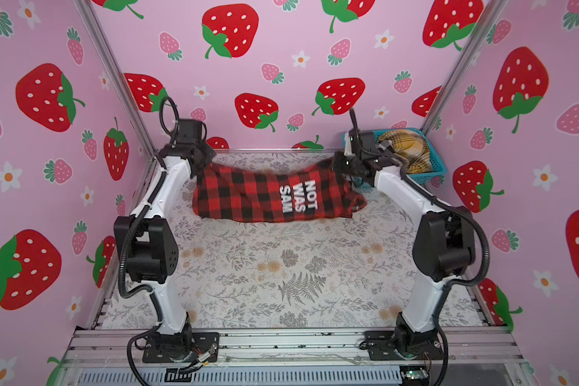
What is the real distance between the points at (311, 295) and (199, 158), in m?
0.53
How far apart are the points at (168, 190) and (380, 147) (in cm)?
88.9
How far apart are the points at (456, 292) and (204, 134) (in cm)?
90.5
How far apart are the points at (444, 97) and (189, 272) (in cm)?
110.9
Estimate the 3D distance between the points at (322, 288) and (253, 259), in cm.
24.0
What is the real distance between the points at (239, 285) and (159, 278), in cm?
39.2
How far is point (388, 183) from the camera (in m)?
0.64
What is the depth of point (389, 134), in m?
1.16
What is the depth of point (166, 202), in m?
0.55
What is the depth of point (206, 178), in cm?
95.0
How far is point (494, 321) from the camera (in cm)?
84.1
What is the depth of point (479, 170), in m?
0.88
